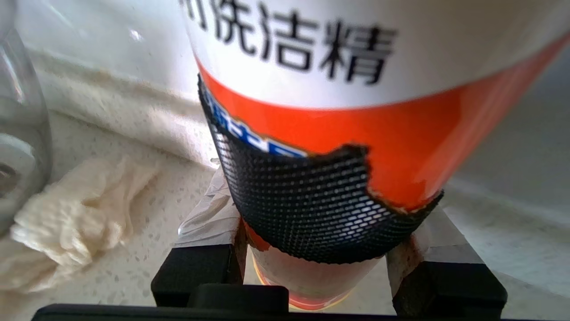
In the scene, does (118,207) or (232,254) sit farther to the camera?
(118,207)

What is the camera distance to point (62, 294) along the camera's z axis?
5.37 inches

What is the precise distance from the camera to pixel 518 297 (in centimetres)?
14.8

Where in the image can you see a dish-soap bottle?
[356,111]

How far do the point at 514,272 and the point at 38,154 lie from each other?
27.0 centimetres

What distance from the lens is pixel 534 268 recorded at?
141 mm

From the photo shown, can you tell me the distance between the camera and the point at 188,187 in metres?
0.187

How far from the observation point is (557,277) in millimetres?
140

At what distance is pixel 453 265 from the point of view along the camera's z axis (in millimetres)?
79

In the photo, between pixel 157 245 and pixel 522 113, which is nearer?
pixel 522 113

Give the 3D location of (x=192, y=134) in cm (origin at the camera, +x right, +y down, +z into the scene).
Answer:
(-5.7, -1.9, 17.7)

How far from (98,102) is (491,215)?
0.757 feet

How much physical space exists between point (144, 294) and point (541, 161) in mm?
180

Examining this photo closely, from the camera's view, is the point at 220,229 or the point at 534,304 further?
the point at 534,304

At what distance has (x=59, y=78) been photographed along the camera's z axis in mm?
184

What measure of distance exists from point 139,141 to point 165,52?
0.080 m

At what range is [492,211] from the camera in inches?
4.98

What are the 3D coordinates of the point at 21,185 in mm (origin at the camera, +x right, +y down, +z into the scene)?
(-139, 10, 152)
